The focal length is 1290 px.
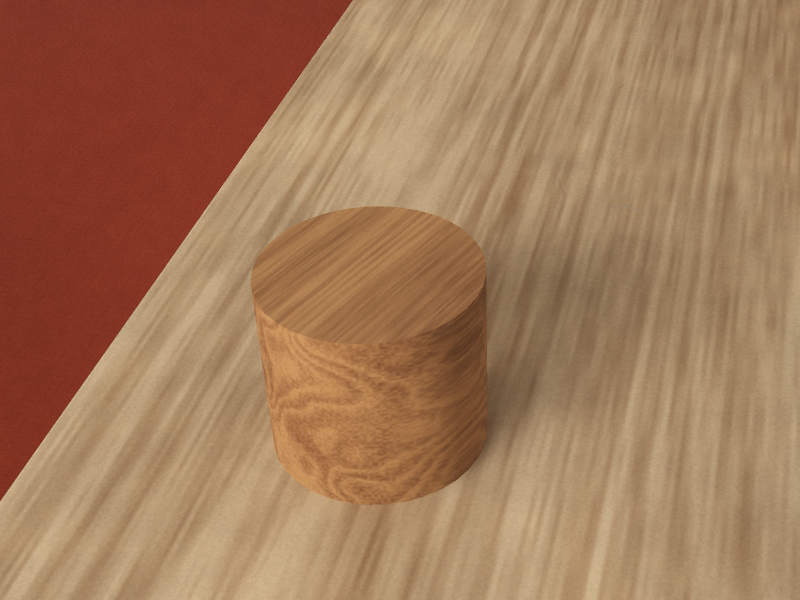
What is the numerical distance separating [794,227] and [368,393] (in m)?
0.157

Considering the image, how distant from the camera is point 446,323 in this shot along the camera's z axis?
26.1 cm

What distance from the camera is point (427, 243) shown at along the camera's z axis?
0.284 metres

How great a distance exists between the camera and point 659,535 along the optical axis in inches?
10.74

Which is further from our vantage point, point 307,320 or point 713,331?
point 713,331

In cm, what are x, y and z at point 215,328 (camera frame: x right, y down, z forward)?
(-4.8, 0.7, 33.7)

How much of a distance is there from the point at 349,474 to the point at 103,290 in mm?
1383

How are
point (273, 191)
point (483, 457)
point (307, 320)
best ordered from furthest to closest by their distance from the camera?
point (273, 191) → point (483, 457) → point (307, 320)

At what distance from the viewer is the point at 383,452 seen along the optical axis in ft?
0.900

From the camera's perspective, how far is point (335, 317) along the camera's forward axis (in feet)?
0.866

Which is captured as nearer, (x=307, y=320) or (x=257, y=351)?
(x=307, y=320)

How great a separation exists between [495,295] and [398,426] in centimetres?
8.2

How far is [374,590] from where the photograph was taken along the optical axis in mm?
264

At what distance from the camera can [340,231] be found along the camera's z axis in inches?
11.39

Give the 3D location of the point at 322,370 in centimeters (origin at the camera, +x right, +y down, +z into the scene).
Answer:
(-1.6, 1.4, 26.3)

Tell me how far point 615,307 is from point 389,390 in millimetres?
94

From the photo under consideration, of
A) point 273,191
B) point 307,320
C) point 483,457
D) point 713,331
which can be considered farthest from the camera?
point 273,191

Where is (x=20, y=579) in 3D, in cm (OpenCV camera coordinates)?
(-8.0, 5.9, 27.1)

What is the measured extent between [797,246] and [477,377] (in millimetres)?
123

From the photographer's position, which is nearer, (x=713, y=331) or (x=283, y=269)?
(x=283, y=269)

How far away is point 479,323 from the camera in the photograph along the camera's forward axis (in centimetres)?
27.3

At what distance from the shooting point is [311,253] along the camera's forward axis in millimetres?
283

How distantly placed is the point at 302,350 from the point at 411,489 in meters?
0.043
